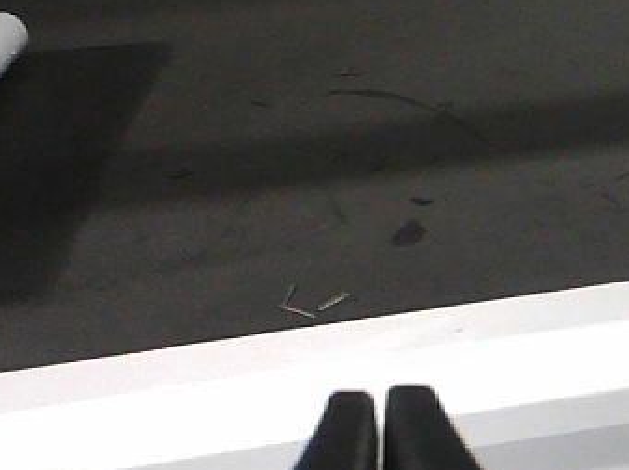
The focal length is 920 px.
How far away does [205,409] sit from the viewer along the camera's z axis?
1.197ft

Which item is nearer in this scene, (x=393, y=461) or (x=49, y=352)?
(x=393, y=461)

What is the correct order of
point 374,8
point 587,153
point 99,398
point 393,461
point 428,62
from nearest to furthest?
1. point 393,461
2. point 99,398
3. point 587,153
4. point 428,62
5. point 374,8

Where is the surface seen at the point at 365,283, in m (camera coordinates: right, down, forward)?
(0.025, 0.024, 0.458)

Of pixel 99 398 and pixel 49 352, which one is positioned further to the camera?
pixel 49 352

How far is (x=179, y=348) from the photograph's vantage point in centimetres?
39.7

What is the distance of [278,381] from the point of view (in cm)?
37.1

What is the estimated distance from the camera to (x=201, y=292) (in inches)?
18.42

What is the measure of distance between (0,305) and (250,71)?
1.084 ft

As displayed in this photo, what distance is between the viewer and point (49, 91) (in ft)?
2.465

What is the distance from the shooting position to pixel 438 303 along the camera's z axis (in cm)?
43.8

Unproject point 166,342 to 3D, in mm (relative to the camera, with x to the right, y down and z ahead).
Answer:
(-68, 50, 435)

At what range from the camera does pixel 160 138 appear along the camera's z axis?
25.46 inches

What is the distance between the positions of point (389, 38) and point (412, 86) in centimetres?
11.7

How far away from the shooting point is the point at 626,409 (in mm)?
362

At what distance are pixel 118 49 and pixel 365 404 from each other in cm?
75.6

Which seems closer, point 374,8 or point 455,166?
point 455,166

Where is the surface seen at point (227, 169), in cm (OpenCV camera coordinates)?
(-5.5, -4.1, 58.9)

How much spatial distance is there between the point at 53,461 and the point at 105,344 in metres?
0.092

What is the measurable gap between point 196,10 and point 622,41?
41.5cm

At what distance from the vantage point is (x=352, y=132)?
618 millimetres

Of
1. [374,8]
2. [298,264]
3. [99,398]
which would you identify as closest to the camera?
[99,398]

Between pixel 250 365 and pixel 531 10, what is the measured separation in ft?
1.787
